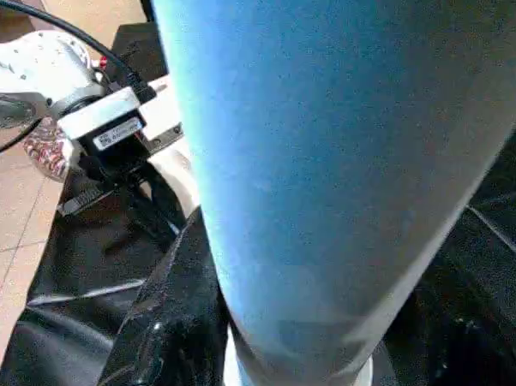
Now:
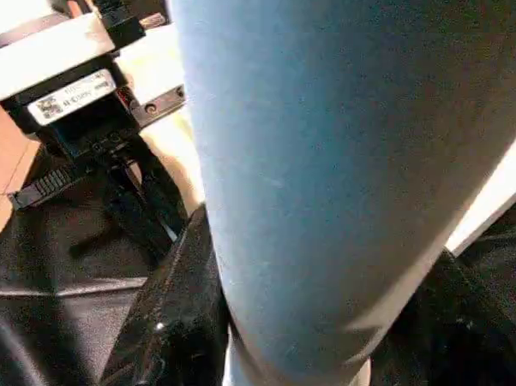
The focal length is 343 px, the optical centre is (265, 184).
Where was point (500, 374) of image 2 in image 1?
on the gripper
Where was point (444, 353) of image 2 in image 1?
on the gripper
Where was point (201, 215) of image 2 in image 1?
on the gripper
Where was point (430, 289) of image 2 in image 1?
on the gripper
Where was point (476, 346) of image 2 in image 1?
on the gripper
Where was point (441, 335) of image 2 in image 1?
on the gripper
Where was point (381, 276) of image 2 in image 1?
on the gripper
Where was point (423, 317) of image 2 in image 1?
on the gripper
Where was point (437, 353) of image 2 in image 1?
on the gripper
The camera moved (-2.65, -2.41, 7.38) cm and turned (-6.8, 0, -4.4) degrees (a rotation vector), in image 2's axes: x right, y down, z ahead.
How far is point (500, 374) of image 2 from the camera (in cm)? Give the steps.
In image 1: it moves with the camera, so can't triangulate
Depth ≈ 5.8 cm
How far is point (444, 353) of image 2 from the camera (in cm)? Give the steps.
In image 1: it moves with the camera, so can't triangulate
Depth ≈ 6.8 cm
